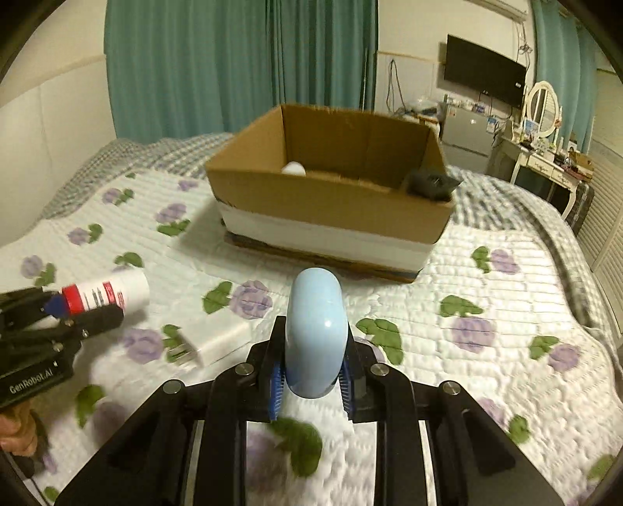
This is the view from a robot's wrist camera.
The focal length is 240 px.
nearer to lens (point [357, 306] / point [469, 133])	Point [357, 306].
viewer distance to point [358, 220]	18.9 cm.
sensor-to-point [130, 318] distance	18.0 cm.
shallower of point [349, 122] and point [510, 178]	Point [349, 122].
estimated depth of point [471, 204]	30.8 cm.
point [357, 306] to point [469, 133] straight line	169.2 cm.
